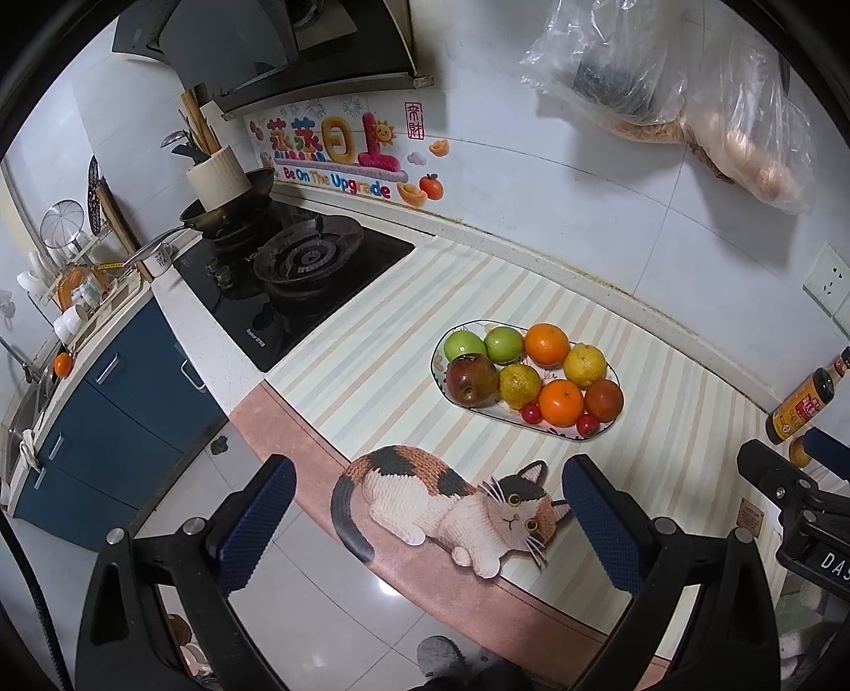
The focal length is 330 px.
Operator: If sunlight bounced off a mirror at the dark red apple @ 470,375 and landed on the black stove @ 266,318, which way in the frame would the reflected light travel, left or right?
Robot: Left
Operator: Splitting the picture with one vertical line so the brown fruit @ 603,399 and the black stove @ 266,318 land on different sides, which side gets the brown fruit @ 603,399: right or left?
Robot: Right
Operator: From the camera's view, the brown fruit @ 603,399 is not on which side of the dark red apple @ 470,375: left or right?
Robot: Left
